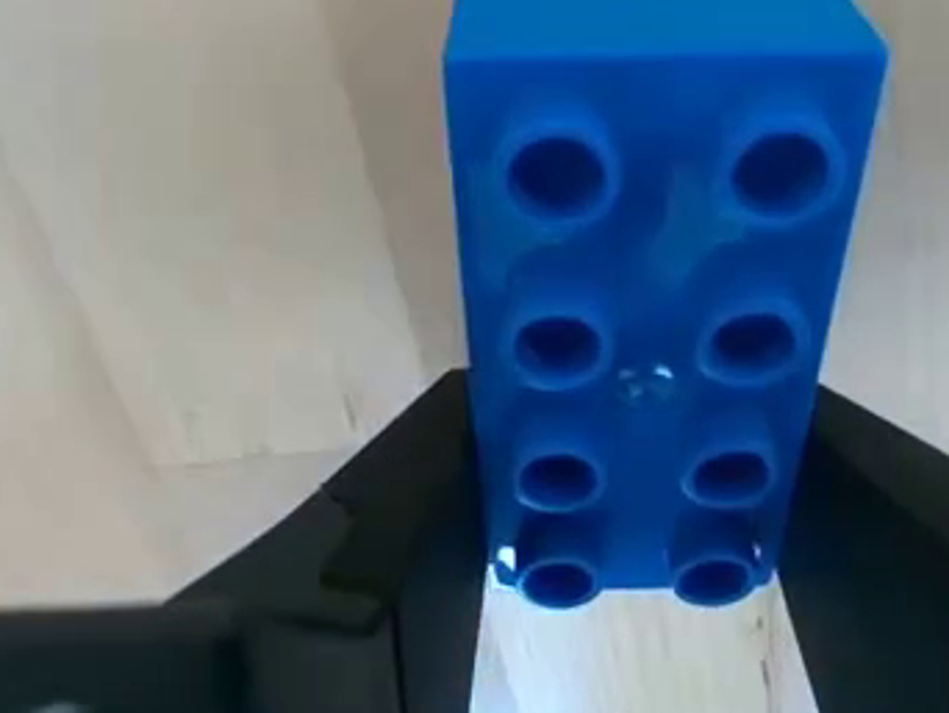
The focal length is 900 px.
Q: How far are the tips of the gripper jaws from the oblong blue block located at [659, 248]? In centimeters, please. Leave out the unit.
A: 4.3
